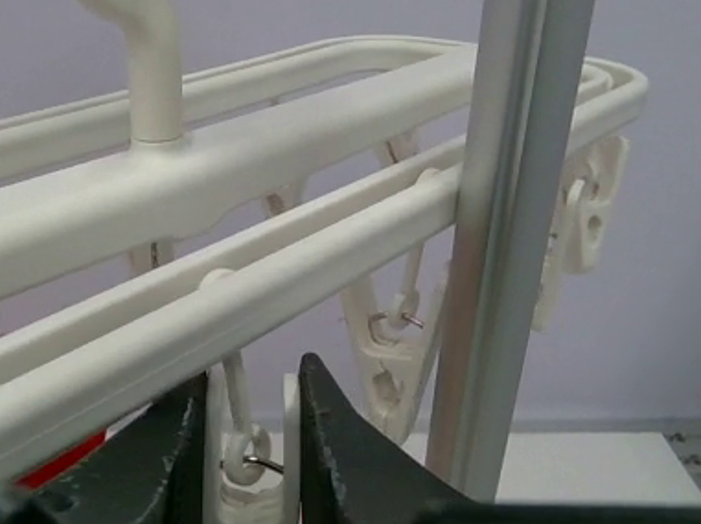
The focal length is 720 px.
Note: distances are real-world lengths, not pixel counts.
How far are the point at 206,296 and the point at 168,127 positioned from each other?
0.06 metres

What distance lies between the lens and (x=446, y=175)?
0.17m

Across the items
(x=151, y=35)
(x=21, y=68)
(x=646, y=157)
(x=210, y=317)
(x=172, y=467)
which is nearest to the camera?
(x=172, y=467)

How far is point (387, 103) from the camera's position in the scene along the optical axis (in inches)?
8.00

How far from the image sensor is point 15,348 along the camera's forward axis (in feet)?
0.36

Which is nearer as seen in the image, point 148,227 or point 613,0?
point 148,227

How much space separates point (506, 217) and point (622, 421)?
0.63m

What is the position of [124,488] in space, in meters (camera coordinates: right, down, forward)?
(-0.025, 0.025, 0.077)

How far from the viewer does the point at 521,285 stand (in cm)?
16.3

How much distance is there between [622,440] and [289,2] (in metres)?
0.49

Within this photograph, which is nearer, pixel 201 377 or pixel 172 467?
pixel 172 467

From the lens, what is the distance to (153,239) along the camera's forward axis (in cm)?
15.2

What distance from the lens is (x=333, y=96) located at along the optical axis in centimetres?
20.2

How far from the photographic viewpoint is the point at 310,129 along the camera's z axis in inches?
7.17

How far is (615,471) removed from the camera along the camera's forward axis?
65.1 cm

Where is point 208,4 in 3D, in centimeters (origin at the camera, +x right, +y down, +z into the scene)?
(-10.0, -18.0, 50.1)

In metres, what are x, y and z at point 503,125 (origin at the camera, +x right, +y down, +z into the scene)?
(0.030, -0.027, 0.150)

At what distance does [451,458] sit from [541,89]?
9.0cm

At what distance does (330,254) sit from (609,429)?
64.7 centimetres

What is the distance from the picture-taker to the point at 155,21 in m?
0.14

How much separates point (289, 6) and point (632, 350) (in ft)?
1.43

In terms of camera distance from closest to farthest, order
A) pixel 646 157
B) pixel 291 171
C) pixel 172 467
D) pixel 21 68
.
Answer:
pixel 172 467 → pixel 291 171 → pixel 21 68 → pixel 646 157

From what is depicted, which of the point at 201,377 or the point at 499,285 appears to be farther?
the point at 499,285
